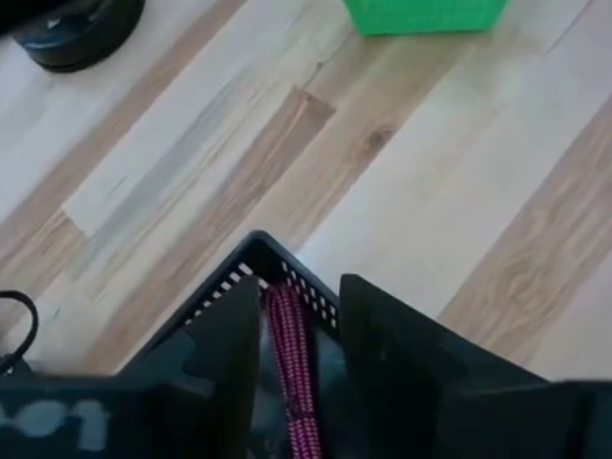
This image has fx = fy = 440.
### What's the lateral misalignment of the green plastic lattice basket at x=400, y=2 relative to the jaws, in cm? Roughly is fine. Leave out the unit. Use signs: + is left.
-8

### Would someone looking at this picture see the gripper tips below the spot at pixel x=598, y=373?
no

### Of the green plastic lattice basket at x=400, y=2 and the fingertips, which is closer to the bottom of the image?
the fingertips

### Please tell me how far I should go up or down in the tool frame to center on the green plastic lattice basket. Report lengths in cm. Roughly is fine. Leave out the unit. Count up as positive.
+9

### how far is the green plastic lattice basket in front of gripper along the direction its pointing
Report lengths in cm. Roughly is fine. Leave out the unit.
21

